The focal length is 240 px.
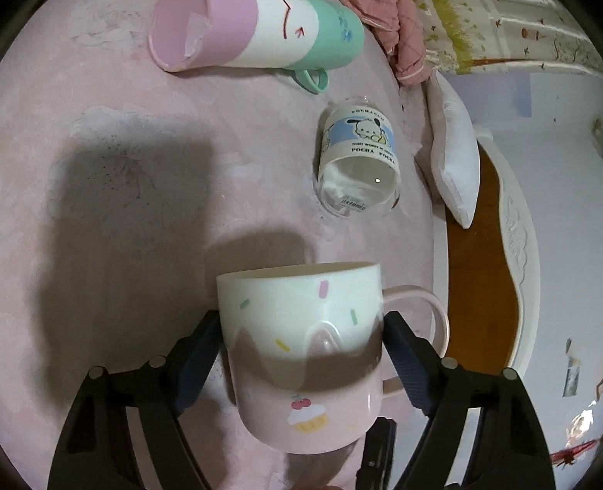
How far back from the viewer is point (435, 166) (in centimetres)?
64.5

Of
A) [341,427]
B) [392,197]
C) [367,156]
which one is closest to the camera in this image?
[341,427]

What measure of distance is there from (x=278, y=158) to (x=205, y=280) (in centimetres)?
11.1

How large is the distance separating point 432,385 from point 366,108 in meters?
0.241

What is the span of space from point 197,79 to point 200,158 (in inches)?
2.40

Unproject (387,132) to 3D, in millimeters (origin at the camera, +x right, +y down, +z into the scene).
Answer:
(85, -112, 207)

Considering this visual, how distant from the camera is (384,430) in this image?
132mm

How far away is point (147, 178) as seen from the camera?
9.5 cm

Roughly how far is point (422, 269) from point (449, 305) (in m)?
0.325

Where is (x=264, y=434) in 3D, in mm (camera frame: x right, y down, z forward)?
(-17, 88, 83)

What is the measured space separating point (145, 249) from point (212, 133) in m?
0.082

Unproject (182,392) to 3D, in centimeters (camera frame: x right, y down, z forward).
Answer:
(-4.1, 5.0, 6.2)

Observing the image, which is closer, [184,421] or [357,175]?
[184,421]

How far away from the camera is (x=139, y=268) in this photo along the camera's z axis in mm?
89

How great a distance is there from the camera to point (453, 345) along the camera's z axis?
72.5 centimetres

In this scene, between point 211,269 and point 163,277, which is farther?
point 211,269

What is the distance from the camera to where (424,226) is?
2.399 ft

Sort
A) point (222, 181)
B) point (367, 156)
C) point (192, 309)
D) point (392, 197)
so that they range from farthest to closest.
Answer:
point (392, 197), point (367, 156), point (222, 181), point (192, 309)

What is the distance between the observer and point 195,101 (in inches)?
4.61

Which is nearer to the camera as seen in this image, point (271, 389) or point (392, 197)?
point (271, 389)

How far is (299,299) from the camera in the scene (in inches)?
3.07

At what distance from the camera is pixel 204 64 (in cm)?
10.2

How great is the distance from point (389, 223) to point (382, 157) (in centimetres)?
23.7
